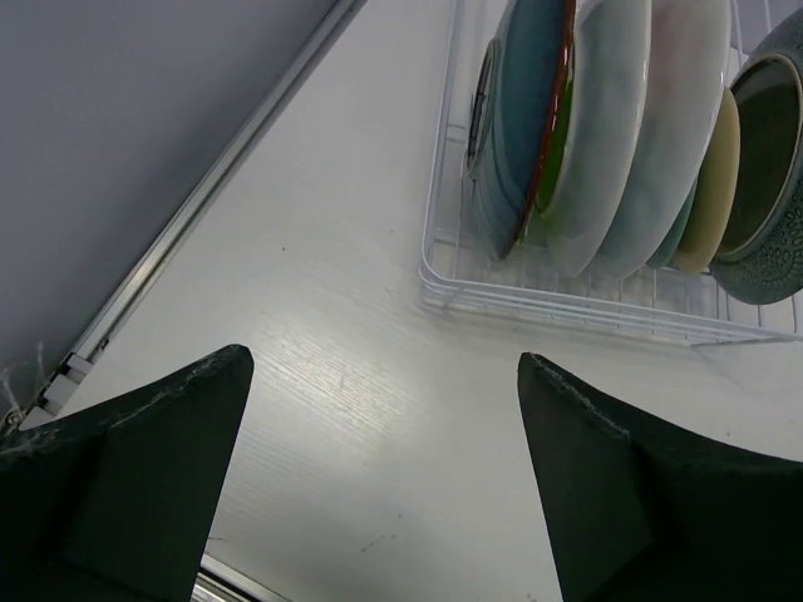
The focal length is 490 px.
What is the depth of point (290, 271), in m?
0.426
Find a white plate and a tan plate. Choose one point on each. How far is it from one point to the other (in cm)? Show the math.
White plate: at (611, 38), depth ≈ 27.5 cm
Tan plate: at (712, 206), depth ≈ 34.7 cm
Difference in the image plane ≈ 13.0 cm
Depth difference = 34.7 - 27.5 = 7.2 cm
Total distance = √(difference in the image plane² + depth difference²) = √(13.0² + 7.2²) = 14.9 cm
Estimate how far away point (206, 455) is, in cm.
11.9
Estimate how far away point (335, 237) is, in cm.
43.8
